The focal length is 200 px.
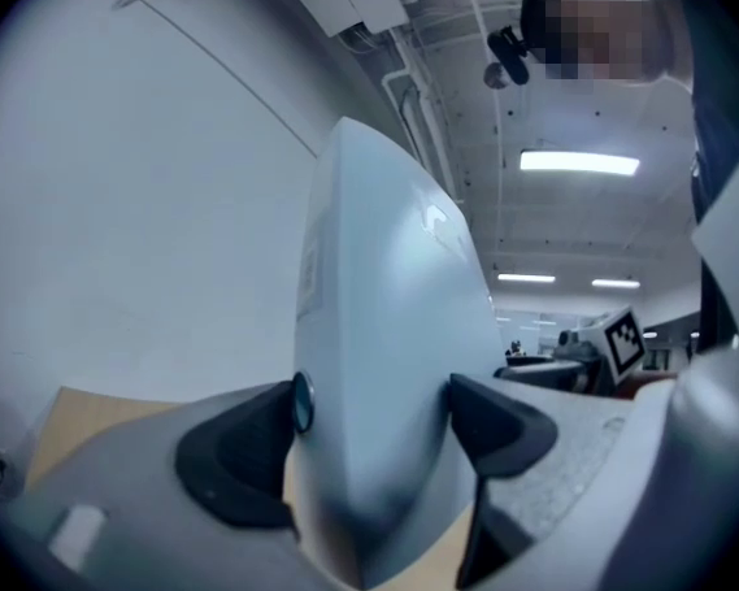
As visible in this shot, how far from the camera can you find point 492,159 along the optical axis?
1.955 meters

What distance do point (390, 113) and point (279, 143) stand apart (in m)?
1.408

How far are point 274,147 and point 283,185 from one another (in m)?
0.197

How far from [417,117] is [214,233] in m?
1.518

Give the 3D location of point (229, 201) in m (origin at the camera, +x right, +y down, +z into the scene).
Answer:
(-0.556, -0.366, 0.625)

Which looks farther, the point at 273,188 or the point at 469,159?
the point at 469,159

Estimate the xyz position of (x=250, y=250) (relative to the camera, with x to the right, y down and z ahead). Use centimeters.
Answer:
(-50.3, -18.8, 73.4)

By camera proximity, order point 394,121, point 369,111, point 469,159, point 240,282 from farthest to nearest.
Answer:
1. point 469,159
2. point 394,121
3. point 369,111
4. point 240,282

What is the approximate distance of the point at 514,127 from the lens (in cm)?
139.1

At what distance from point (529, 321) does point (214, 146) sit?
5245mm

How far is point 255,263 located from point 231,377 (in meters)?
0.499

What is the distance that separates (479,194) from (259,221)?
3.195 meters

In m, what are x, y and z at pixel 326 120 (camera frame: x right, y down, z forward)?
(-0.278, -1.145, 0.991)

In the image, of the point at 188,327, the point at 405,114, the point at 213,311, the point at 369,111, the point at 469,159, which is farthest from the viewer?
the point at 469,159

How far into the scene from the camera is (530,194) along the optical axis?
2224 mm

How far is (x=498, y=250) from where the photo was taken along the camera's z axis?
146.40 inches

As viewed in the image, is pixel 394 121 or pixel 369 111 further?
pixel 394 121

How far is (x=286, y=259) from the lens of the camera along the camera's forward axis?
898 millimetres

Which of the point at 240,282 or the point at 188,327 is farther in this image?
the point at 240,282

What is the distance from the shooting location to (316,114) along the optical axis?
2.991 ft

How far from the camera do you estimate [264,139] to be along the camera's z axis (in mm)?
689

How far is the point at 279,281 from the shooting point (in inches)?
34.65

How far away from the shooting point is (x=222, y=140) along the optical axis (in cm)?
53.7
